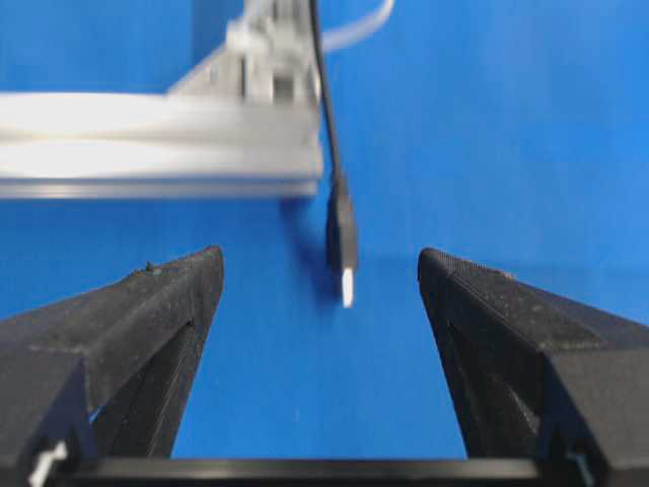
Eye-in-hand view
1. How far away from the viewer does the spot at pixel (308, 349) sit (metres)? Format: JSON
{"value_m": 0.250}
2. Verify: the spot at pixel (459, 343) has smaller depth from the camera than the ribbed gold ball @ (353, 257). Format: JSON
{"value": null}
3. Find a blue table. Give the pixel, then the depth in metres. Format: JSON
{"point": [508, 123], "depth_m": 0.289}
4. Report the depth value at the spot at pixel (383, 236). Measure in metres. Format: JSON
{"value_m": 0.267}
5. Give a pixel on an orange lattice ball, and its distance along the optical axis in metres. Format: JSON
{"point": null, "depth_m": null}
